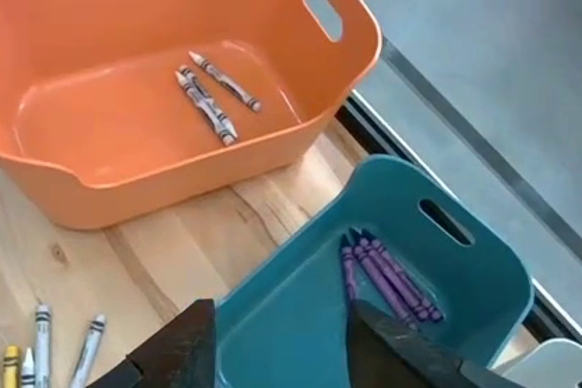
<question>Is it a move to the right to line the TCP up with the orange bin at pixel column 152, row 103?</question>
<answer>no</answer>
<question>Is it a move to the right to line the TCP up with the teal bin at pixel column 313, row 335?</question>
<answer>yes</answer>
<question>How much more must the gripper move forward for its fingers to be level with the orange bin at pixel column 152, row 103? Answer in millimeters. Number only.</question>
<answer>326</answer>
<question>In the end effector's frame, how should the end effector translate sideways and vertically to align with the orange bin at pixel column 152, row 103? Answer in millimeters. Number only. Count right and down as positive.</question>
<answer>[-96, -35]</answer>
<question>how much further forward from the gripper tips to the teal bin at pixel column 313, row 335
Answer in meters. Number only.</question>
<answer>0.195</answer>
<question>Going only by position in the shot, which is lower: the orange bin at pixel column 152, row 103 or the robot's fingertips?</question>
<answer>the robot's fingertips</answer>
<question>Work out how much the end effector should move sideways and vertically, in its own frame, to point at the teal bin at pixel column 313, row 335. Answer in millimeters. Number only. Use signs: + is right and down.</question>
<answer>[37, 121]</answer>
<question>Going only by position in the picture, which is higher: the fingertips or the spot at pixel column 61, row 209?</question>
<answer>the spot at pixel column 61, row 209</answer>
